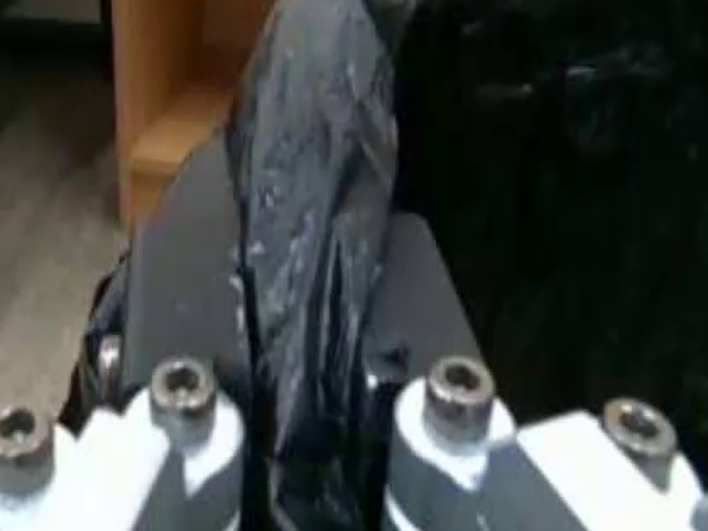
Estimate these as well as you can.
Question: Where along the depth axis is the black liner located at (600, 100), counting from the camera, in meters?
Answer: 0.203 m from the camera.

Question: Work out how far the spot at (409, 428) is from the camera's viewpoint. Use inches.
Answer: That's 3.5 in.

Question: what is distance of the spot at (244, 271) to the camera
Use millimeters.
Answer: About 108 mm from the camera.

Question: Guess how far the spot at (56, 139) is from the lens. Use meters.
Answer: 1.018 m or so.

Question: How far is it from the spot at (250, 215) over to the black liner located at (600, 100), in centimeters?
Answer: Around 11.8 cm.

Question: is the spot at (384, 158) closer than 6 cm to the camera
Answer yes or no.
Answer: no

